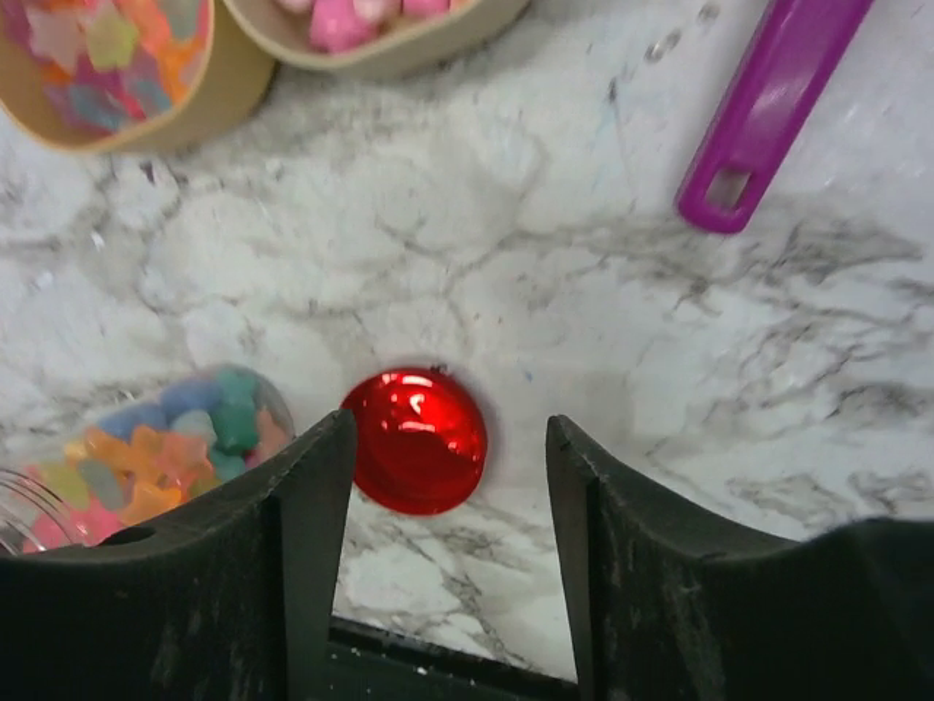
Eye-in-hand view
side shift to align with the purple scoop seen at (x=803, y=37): 9.1 centimeters to the right
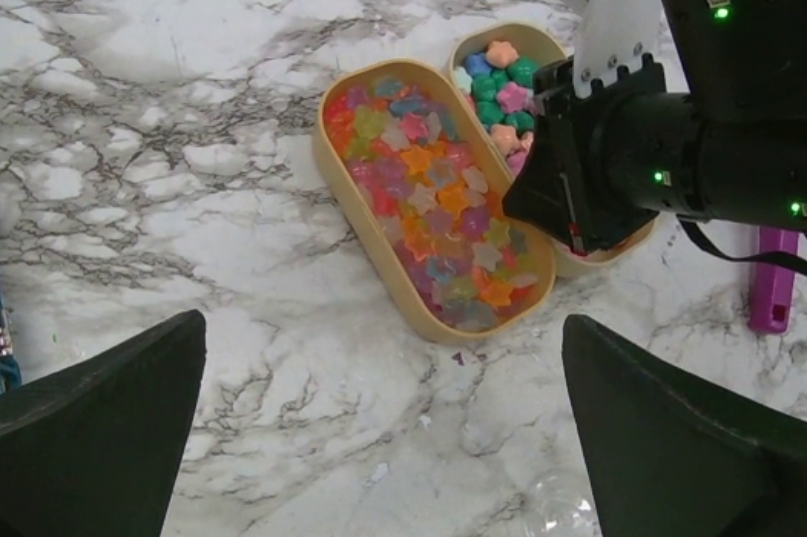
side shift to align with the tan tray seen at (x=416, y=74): 1.1 centimeters to the right
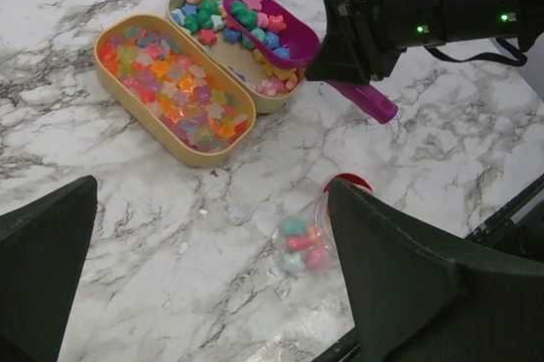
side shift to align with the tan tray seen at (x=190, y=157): 3.4 centimeters to the left
